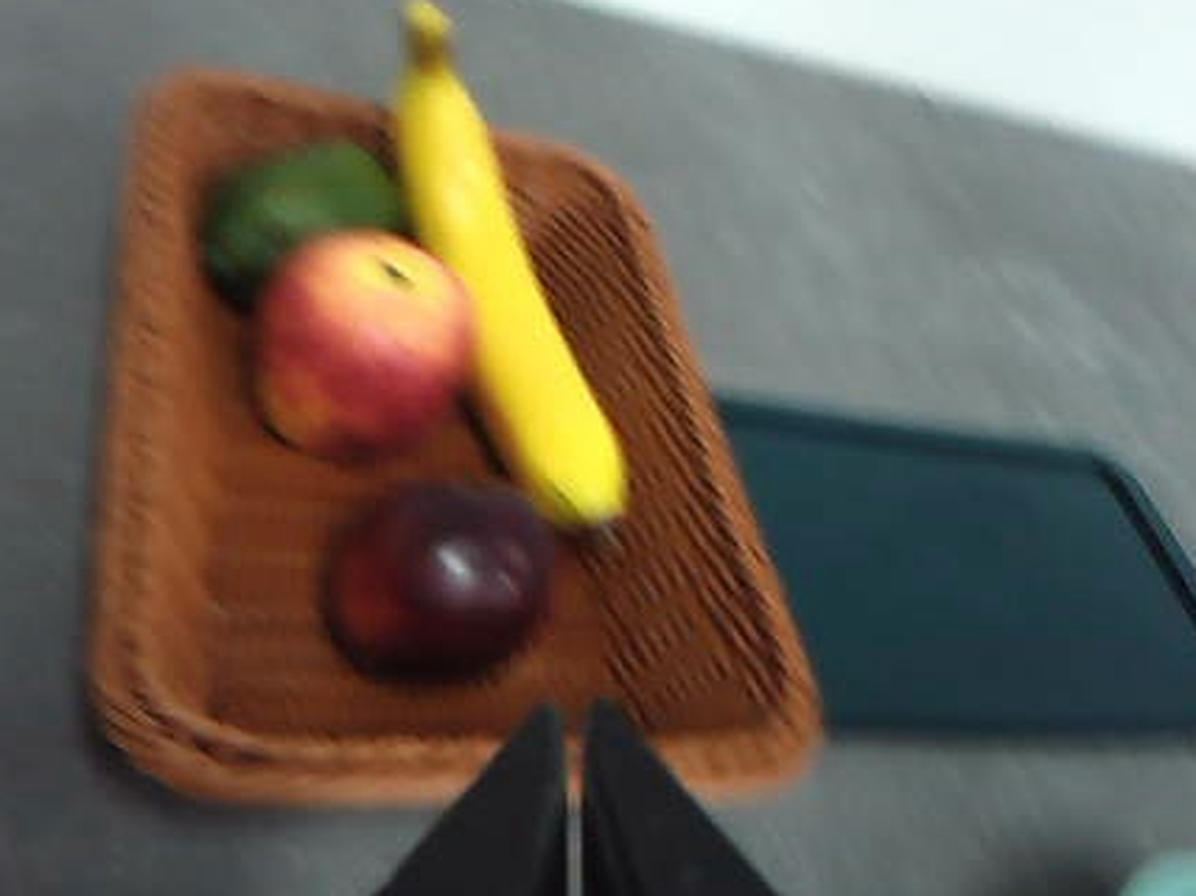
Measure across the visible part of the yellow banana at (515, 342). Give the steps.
Real span ~ 17.7 cm
Opposite edges: (407, 70), (589, 528)
Apparent span = sqrt((589 - 407)**2 + (528 - 70)**2) = 493 px
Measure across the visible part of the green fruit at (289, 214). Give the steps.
Real span ~ 6.9 cm
Opposite edges: (205, 254), (383, 170)
Apparent span = sqrt((383 - 205)**2 + (254 - 170)**2) = 197 px
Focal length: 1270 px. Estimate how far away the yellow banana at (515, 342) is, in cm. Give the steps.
Depth = focal length * real span / apparent span = 1270 * 17.7 / 493 = 45.6 cm
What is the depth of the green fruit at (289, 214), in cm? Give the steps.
Depth = focal length * real span / apparent span = 1270 * 6.9 / 197 = 44.5 cm
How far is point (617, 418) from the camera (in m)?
0.461
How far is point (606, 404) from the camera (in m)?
0.467
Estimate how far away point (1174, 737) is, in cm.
50.8
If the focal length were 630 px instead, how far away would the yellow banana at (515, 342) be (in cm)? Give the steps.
Depth = focal length * real span / apparent span = 630 * 17.7 / 493 = 22.6 cm
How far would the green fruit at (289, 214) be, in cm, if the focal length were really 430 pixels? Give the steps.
Depth = focal length * real span / apparent span = 430 * 6.9 / 197 = 15.1 cm
